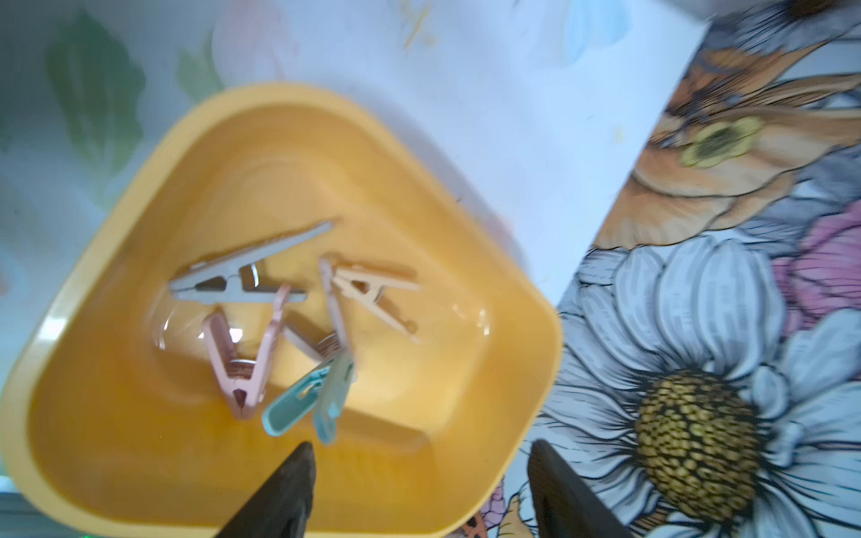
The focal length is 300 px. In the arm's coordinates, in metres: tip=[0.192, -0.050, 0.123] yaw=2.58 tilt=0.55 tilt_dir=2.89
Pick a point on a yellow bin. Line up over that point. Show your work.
Yellow bin: at (140, 196)
Going straight down, the gripper lands at: (336, 322)
Gap right in the picture ≈ -0.063 m
Gap up in the picture ≈ 0.072 m
Picture right, in the arm's axes = (cos(yaw), sin(yaw)) = (cos(2.58), sin(2.58)) = (-0.846, 0.533)
Picture up, in the arm's axes = (-sin(yaw), cos(yaw)) = (-0.533, -0.846)
Move = gap right × picture right + gap up × picture up = -0.063 × (-0.846, 0.533) + 0.072 × (-0.533, -0.846) = (0.015, -0.094) m
Target = tip + move = (0.192, -0.050) + (0.015, -0.094) = (0.207, -0.144) m
Distance to move = √(0.015² + (-0.094)²) = 0.095 m
Already lined up (within 0.02 m)? 0.095 ≥ 0.02, so no
